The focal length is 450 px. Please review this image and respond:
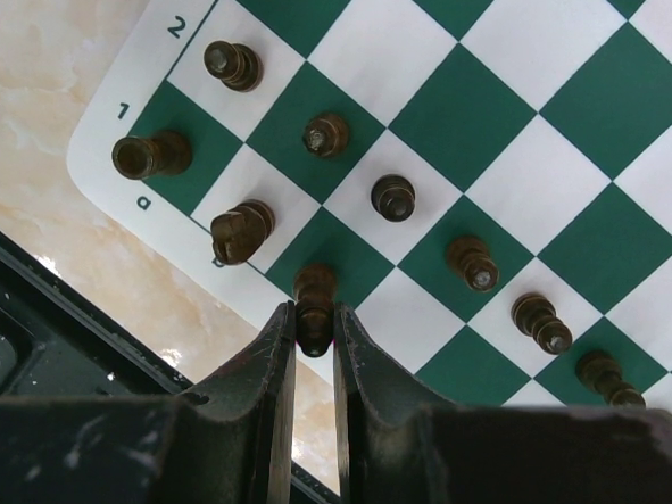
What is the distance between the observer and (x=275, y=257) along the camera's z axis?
6.99 inches

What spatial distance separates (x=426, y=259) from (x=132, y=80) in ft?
0.426

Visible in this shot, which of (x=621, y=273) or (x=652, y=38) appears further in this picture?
(x=621, y=273)

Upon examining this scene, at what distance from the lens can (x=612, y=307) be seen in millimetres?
173

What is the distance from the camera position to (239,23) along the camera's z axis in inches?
6.12

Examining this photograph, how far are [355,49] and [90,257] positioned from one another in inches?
5.34

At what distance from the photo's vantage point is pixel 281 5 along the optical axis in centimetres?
15.3

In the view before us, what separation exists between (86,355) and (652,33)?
251 millimetres

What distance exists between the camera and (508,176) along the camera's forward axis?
163 millimetres

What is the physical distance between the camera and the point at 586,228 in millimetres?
165

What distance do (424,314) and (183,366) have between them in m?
0.108

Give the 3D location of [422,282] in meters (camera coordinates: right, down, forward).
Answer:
(0.034, 0.012, 0.176)

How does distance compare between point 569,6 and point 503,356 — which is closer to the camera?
point 569,6

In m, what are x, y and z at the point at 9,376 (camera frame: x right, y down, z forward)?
(-0.145, 0.055, 0.193)

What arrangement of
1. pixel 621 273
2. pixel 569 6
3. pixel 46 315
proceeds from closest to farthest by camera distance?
pixel 569 6 < pixel 621 273 < pixel 46 315

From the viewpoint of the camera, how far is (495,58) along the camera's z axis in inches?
6.00

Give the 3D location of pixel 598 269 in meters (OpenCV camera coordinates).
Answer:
(0.099, 0.006, 0.169)

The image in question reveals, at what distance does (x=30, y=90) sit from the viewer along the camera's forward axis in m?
0.167

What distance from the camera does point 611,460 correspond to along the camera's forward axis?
0.032 metres

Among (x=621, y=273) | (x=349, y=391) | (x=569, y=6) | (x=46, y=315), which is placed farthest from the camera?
(x=46, y=315)

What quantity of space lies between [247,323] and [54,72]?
122mm

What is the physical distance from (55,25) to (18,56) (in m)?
0.019

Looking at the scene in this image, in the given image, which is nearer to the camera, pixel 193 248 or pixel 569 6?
pixel 569 6
